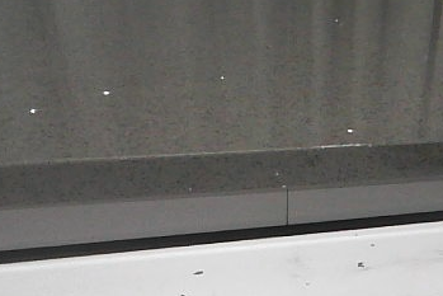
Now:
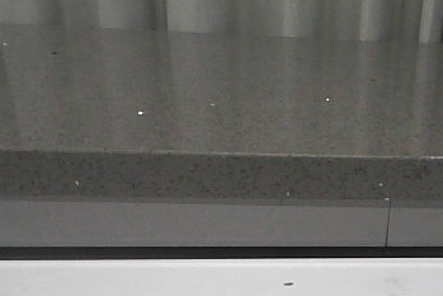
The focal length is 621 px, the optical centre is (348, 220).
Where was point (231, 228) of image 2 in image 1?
[138, 223]
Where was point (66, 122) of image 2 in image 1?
out of view
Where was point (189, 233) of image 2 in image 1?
[98, 231]
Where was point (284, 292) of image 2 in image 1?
[195, 282]
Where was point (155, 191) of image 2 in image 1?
[59, 197]
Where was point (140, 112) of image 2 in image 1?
[32, 110]
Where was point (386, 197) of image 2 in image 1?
[283, 184]
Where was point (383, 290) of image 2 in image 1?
[286, 271]
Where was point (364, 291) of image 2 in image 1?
[269, 274]
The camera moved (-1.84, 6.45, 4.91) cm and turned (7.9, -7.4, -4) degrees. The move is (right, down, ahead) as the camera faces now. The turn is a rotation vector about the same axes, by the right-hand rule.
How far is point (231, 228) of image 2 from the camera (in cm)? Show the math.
In image 1: (138, 223)
Lens distortion: small
Corrected for the turn = (138, 223) rotated by (-7.9, 7.4, 4) degrees = (220, 296)
Disparity in y = 296 − 228 = 68 px
Pixels from centre = 296 − 220 = 76 px
Depth = (focal length × move down − pixels from centre × move ahead) ÷ disparity = (621 × 6.45 − 76 × 4.91) ÷ 68 = (4005.45 − 373.16) ÷ 68 = 3632.29 ÷ 68 = 53.4 cm
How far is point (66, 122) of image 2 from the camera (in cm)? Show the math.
In image 1: out of view, so can't triangulate
Depth ≈ 55.7 cm
